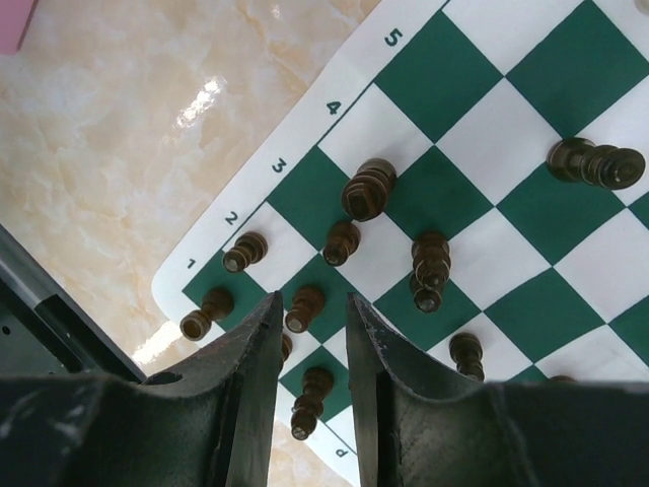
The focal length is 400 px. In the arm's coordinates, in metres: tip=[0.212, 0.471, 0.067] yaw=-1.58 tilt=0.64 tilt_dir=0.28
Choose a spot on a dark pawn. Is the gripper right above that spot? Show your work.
Dark pawn: at (304, 307)
Going straight down, the gripper lands at: (337, 262)
Error right in the picture ≈ -0.012 m
Error up in the picture ≈ -0.018 m
Picture right, in the arm's axes = (cos(yaw), sin(yaw)) = (cos(-1.58), sin(-1.58)) = (-0.009, -1.000)
Picture up, in the arm's axes = (-sin(yaw), cos(yaw)) = (1.000, -0.009)
Move = error right × picture right + error up × picture up = -0.012 × (-0.009, -1.000) + (-0.018) × (1.000, -0.009) = (-0.018, 0.012) m
Goal = tip + move = (0.212, 0.471) + (-0.018, 0.012) = (0.194, 0.483) m
Distance to move = √((-0.018)² + 0.012²) = 0.022 m
Lined up (within 0.02 m)? 0.022 ≥ 0.02, so no
